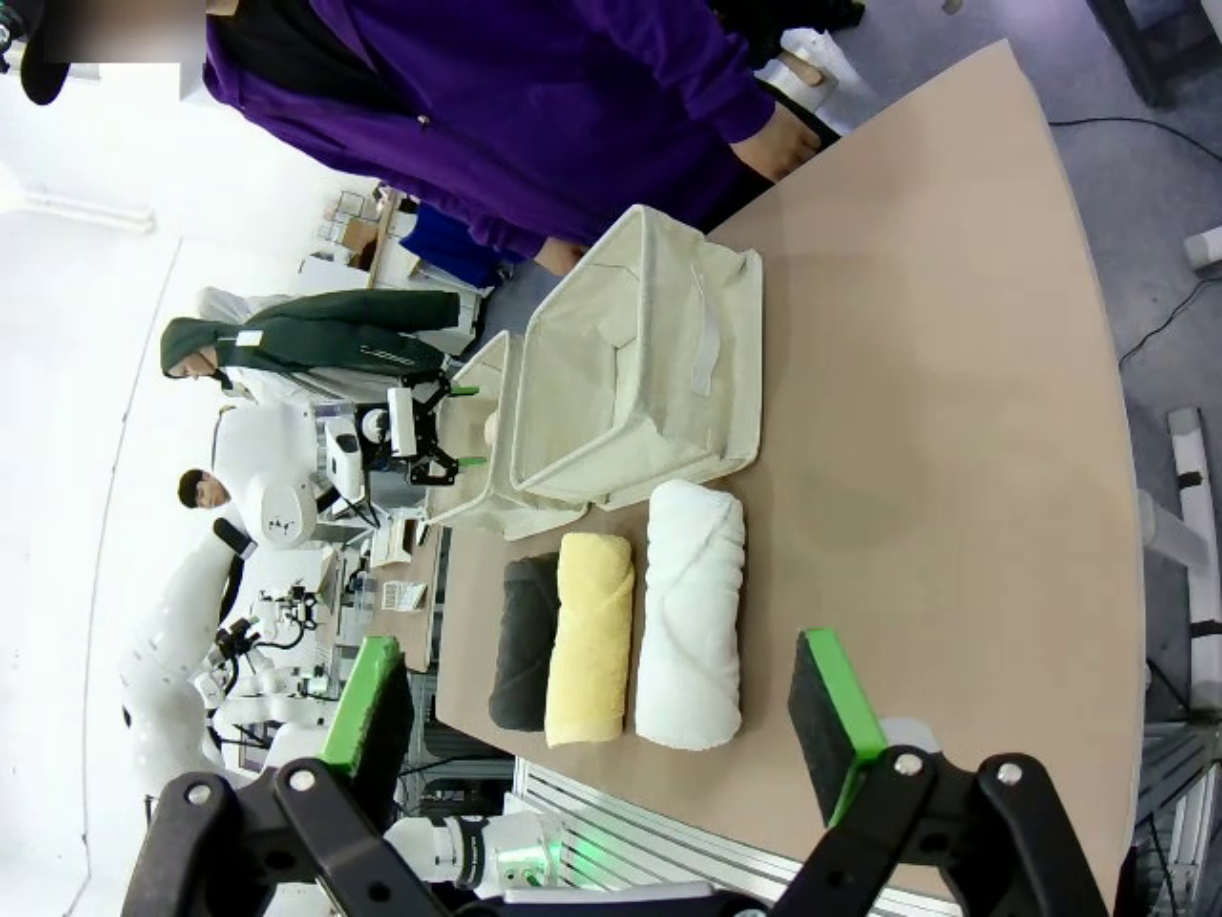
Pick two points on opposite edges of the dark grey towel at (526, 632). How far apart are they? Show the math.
Physical size ≈ 20.9 cm
Edges: (515, 728), (535, 557)
Apparent size = √((535 - 515)² + (728 - 557)²) = 172 px
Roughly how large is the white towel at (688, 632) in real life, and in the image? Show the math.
Physical size ≈ 21.2 cm
Edges: (686, 749), (692, 484)
Apparent size = √((692 - 686)² + (749 - 484)²) = 265 px
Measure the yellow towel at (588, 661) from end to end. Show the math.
Physical size ≈ 20.9 cm
Edges: (582, 741), (600, 535)
Apparent size = √((600 - 582)² + (741 - 535)²) = 207 px
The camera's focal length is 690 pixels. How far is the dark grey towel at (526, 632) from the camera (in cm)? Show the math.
Depth = focal length · physical size / apparent size = 690 · 20.9 / 172 = 83.8 cm
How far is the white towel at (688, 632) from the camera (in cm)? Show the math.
Depth = focal length · physical size / apparent size = 690 · 21.2 / 265 = 55.2 cm
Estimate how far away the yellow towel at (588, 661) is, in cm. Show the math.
Depth = focal length · physical size / apparent size = 690 · 20.9 / 207 = 69.7 cm
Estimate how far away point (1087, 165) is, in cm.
108.4
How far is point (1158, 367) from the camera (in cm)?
93.9
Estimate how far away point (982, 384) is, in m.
0.403
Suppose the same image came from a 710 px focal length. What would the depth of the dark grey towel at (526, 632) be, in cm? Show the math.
Depth = focal length · physical size / apparent size = 710 · 20.9 / 172 = 86.3 cm
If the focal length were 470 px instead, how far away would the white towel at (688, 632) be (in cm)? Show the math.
Depth = focal length · physical size / apparent size = 470 · 21.2 / 265 = 37.6 cm
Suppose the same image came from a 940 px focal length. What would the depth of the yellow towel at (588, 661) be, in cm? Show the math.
Depth = focal length · physical size / apparent size = 940 · 20.9 / 207 = 94.9 cm
